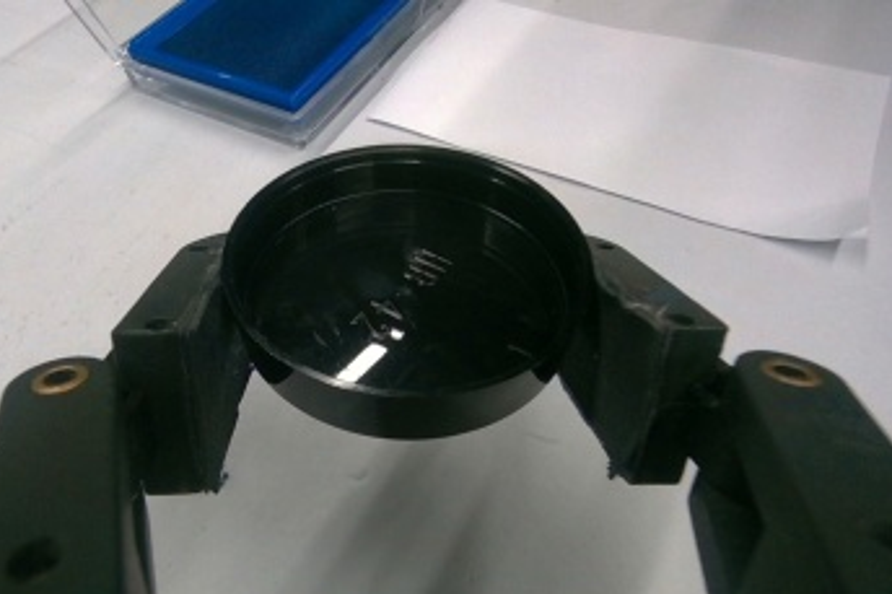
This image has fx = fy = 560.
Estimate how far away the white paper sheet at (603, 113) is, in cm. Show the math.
Actual size ≈ 15.2 cm
Endpoints: (401, 74), (872, 165)
Size in the image = √((872 - 401)² + (165 - 74)²) = 480 px
Distance = focal length × actual size / size in the image = 560 × 15.2 / 480 = 17.7 cm
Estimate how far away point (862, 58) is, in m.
0.191
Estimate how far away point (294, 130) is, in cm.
19.2
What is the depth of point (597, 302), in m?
0.078
